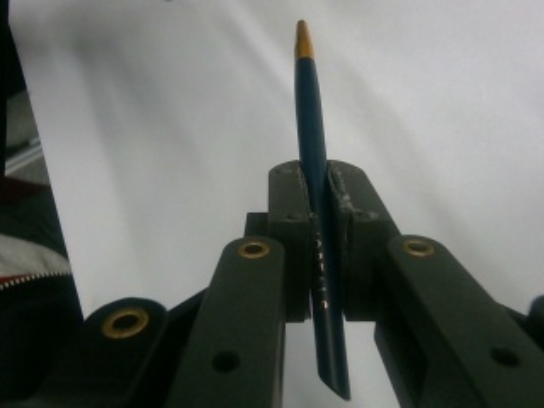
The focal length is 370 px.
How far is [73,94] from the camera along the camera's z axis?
0.266 m

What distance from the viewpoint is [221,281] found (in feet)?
0.212

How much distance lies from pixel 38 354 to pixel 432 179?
0.204 m

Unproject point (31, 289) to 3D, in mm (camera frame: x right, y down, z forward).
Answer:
(-121, 43, 190)

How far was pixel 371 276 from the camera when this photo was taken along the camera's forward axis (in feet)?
0.260

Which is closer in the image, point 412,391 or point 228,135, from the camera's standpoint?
point 412,391

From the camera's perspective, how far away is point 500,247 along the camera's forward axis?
0.156 meters

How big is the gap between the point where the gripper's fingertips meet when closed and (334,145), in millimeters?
98

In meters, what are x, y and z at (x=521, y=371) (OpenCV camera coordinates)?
(0.030, 0.020, 0.044)

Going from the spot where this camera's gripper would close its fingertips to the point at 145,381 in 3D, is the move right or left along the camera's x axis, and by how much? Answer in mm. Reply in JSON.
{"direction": "left", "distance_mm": 30}

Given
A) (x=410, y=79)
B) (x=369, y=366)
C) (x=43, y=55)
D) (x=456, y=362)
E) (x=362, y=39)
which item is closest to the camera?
(x=456, y=362)

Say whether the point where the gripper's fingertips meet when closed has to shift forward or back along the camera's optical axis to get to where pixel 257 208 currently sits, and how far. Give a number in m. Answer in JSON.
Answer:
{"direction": "forward", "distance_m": 0.079}

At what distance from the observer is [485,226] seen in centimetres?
16.1

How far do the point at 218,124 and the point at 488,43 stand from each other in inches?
6.55

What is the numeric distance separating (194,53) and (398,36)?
137mm

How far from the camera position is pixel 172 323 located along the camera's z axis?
63 millimetres

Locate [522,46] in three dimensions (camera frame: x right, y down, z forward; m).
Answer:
(0.144, -0.090, 0.204)

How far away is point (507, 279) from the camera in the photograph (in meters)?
0.149

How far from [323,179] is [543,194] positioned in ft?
0.413

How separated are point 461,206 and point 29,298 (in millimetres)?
213

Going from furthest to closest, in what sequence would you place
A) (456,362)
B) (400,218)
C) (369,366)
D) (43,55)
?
(43,55) → (400,218) → (369,366) → (456,362)

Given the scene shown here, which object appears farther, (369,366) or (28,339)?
(28,339)

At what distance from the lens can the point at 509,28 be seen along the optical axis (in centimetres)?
21.3

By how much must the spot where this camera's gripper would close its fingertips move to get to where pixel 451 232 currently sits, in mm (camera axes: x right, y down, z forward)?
(68, 6, 52)

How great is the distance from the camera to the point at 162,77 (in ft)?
0.835

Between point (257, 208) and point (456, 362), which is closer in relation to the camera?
point (456, 362)

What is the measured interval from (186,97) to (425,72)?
14.8 centimetres
